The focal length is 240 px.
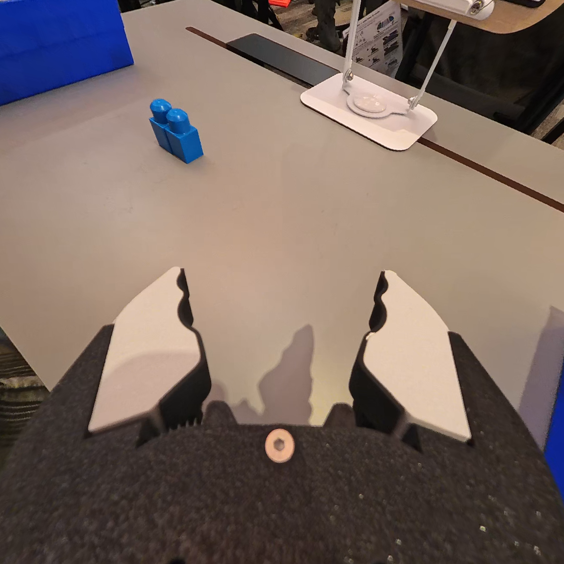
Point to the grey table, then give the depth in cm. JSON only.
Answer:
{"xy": [274, 213], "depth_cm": 31.3}

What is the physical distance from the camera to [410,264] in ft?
0.950

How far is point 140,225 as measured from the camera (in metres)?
0.290

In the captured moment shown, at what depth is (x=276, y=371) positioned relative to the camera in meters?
0.223

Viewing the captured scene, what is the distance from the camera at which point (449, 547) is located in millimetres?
38

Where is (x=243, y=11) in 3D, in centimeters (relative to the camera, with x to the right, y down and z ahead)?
(-32.3, -229.7, 201.0)

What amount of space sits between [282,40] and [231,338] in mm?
718

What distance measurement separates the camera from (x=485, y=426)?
57 mm

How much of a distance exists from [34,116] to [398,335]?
1.931 feet

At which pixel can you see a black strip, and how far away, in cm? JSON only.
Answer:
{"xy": [280, 58], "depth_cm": 52.1}

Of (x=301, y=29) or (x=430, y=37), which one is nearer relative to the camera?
(x=430, y=37)

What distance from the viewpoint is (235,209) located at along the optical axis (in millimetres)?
312

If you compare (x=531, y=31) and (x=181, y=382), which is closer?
(x=181, y=382)

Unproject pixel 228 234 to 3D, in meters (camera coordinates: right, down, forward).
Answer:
(-0.066, -0.059, 0.293)

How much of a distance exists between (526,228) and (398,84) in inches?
15.60

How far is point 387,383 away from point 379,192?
0.341 meters

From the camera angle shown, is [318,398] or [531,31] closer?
[318,398]

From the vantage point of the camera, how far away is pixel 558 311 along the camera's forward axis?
272 millimetres

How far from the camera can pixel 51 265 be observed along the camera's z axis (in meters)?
0.257

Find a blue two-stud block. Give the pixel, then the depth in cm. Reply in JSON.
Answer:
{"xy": [175, 131], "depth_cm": 31.3}
